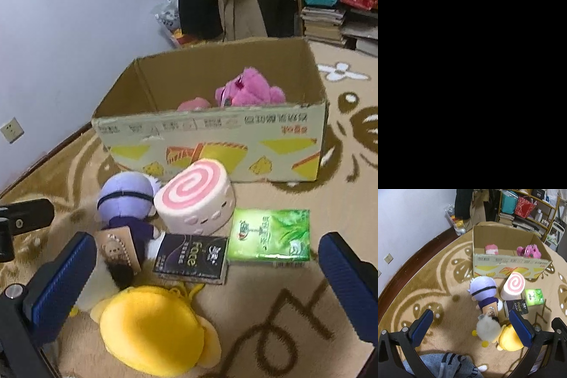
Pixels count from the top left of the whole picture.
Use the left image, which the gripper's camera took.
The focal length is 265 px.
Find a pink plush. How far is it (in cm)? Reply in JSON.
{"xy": [249, 90], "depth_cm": 23.2}
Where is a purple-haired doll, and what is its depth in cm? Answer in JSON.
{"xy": [127, 206], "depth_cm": 26.6}
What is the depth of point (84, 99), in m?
1.118
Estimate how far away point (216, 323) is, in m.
0.202
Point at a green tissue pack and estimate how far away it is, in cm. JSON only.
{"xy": [270, 234], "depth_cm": 22.6}
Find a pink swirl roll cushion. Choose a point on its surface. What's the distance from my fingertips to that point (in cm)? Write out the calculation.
Where the fingertips would meet: pixel (209, 231), depth ≈ 12.9 cm
Pink swirl roll cushion: pixel (195, 202), depth ≈ 23.9 cm
Ahead = object depth - fingertip depth = 23.9 - 12.9 = 11.0 cm
Right of the fingertips ≈ -1.2 cm
Down from the fingertips ≈ 0.3 cm
Straight-line distance = √(ahead² + right² + down²) = √(11.0² + (-1.2)² + 0.3²) = 11.1 cm
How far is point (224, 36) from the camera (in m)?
1.169
